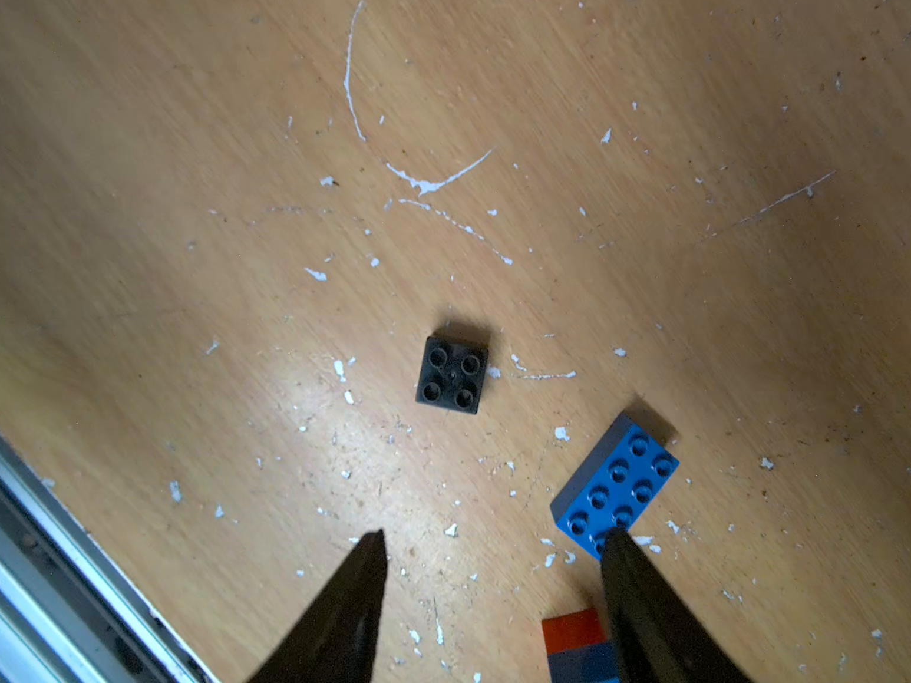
- the small blue brick at pixel (x=627, y=468) left or right of hand: Right
- the small black lego brick at pixel (x=455, y=362) left or right of hand: Left
- the small blue brick at pixel (x=627, y=468) along-axis offset from the fingertips: 8.6 cm
